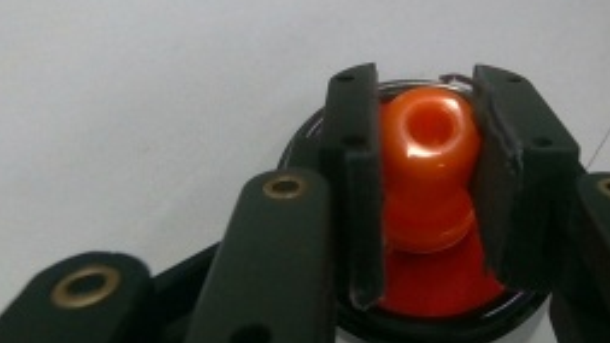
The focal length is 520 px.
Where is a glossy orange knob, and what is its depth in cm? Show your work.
Pixel: (427, 126)
Edges: (430, 88), (430, 252)
Span in the image = 252 − 88 = 164 px
True span ≈ 3.2 cm
Depth = focal length × true span / span in the image = 520 × 3.2 / 164 = 10.1 cm
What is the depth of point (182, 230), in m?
0.12
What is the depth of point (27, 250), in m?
0.12
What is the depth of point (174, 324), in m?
0.07
